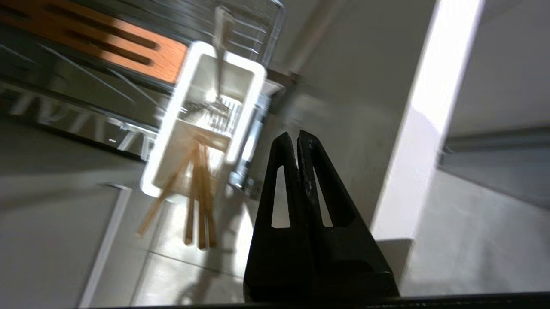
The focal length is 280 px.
Point (524, 71) — depth?
A. 0.463 metres
B. 0.988 metres
A. 0.463 metres
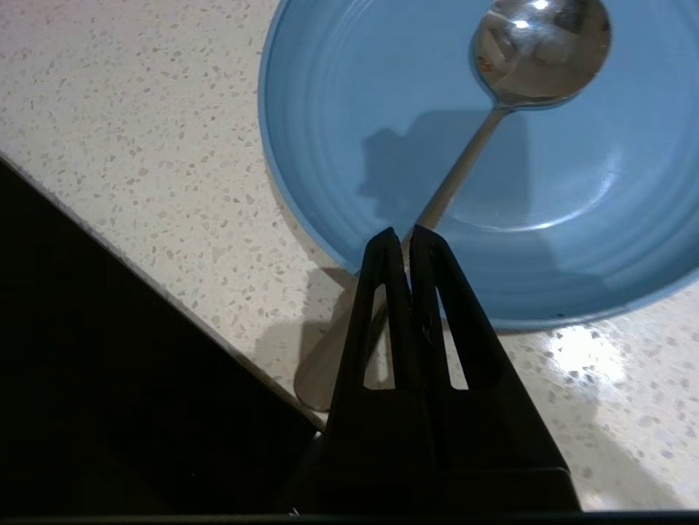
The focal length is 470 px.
Point (668, 305) — depth?
A. 0.097 metres
B. 0.058 metres
C. 0.162 metres
D. 0.034 metres
C. 0.162 metres
